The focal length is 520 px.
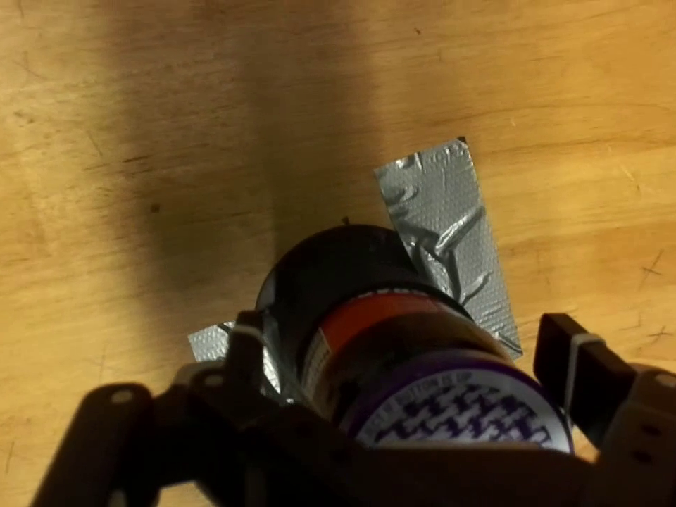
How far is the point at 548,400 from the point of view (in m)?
0.147

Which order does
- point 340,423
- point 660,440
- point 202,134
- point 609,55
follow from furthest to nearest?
point 609,55 > point 202,134 > point 340,423 > point 660,440

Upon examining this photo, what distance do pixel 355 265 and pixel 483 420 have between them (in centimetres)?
10.1

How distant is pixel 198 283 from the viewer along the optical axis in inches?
10.09

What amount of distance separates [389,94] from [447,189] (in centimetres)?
5.6

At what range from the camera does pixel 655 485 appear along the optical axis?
8.1cm

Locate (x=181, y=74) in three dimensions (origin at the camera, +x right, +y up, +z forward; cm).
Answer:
(-7.3, 8.3, 23.5)

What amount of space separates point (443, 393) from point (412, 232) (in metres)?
0.135

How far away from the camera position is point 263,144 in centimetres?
24.9

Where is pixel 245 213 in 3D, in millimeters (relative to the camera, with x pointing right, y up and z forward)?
(-46, 20, 254)

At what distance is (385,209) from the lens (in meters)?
0.267

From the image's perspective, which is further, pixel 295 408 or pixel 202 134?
pixel 202 134

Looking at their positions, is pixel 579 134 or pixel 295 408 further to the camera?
pixel 579 134

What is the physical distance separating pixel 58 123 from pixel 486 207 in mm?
213

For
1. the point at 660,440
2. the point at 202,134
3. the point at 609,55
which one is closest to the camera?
the point at 660,440

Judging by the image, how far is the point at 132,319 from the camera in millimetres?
254

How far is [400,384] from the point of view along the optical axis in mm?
145

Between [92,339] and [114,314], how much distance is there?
0.017 meters

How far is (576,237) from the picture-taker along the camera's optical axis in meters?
0.290

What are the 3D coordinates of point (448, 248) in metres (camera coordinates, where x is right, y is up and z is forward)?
(0.057, 0.002, 0.276)

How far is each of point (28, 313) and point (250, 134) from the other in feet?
0.458

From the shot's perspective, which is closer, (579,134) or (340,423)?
(340,423)

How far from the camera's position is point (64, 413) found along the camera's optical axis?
257 millimetres
